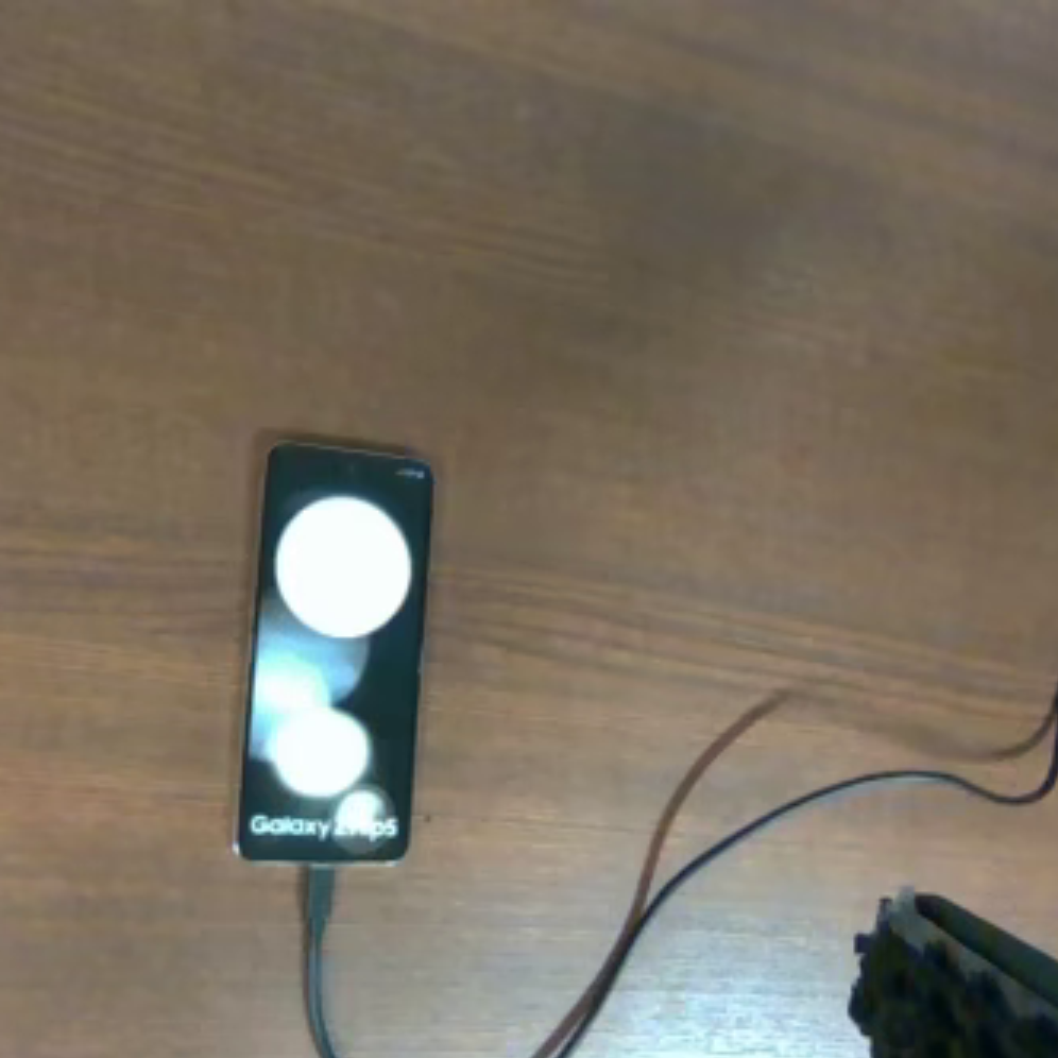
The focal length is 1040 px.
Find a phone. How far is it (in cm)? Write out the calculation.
Pixel: (345, 536)
Edge pixels: (320, 861), (350, 451)
Apparent size = sqrt((350 - 320)^2 + (861 - 451)^2) = 411 px
Physical size: about 16.4 cm
Distance from the camera = focal length * physical size / apparent size = 1040 * 16.4 / 411 = 41.5 cm
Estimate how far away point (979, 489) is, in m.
0.536
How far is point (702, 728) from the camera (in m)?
0.472
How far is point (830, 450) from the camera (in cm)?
50.7
